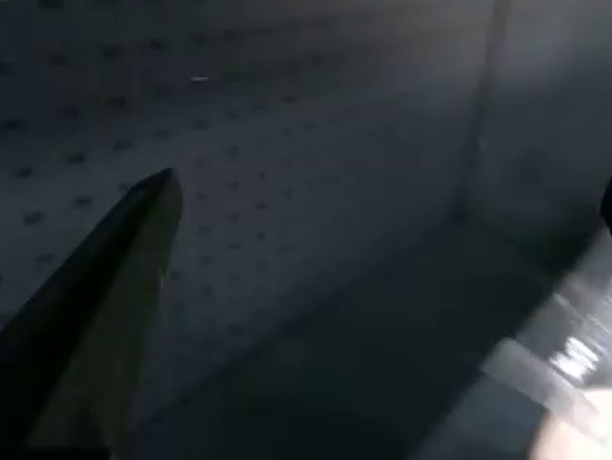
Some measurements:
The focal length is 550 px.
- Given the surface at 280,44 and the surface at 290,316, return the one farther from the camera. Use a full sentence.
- Of the surface at 280,44 and the surface at 290,316, the more remote from the camera is the surface at 290,316.
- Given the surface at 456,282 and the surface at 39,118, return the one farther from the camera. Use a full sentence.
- Of the surface at 456,282 and the surface at 39,118, the more remote from the camera is the surface at 456,282.
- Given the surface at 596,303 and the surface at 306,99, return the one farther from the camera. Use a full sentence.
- Of the surface at 596,303 and the surface at 306,99, the more remote from the camera is the surface at 596,303.
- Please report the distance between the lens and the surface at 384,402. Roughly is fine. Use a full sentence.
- The distance from the camera to the surface at 384,402 is 0.42 m.
